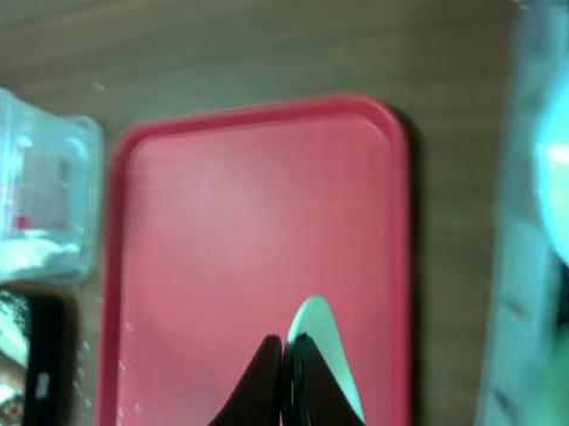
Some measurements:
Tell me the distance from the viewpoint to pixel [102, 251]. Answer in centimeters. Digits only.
41.7
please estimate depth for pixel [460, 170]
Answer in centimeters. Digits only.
28.3
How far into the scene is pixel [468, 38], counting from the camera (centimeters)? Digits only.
28.9
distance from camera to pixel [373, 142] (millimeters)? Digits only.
306
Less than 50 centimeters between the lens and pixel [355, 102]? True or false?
true
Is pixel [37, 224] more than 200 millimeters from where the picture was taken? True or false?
true
